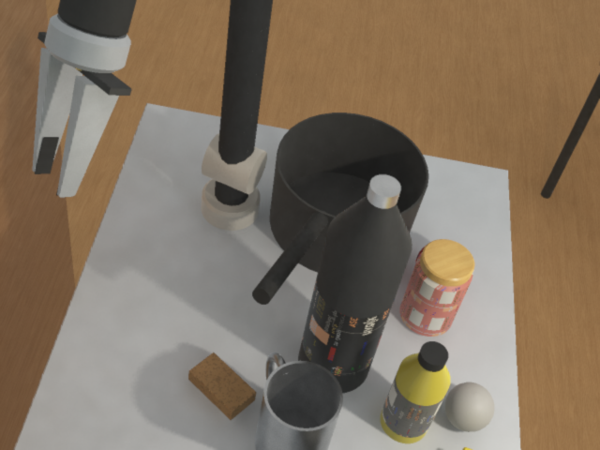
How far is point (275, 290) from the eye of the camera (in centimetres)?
95.0

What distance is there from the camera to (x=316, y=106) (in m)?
2.507

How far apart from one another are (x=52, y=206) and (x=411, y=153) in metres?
0.628

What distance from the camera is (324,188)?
124.9cm

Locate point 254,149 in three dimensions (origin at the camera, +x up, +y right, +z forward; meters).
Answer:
(0.097, -0.058, 1.117)

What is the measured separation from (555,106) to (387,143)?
160.5cm

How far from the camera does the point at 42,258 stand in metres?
1.451

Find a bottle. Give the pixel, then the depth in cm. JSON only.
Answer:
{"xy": [416, 394], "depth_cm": 92.6}

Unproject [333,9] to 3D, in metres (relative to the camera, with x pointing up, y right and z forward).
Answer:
(0.699, 0.108, 2.834)

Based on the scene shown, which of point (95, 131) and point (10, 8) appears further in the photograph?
point (10, 8)

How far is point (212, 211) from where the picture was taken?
3.796ft

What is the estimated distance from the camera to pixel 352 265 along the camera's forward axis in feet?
2.825

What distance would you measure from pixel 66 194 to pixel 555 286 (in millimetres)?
1716

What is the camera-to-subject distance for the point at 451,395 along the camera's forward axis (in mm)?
1004

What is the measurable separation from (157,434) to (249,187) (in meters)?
0.334

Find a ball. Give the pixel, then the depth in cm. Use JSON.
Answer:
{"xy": [469, 407], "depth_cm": 98.5}

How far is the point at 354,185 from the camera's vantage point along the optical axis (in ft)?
4.140

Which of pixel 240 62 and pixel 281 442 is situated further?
pixel 240 62

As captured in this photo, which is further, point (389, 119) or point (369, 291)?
point (389, 119)
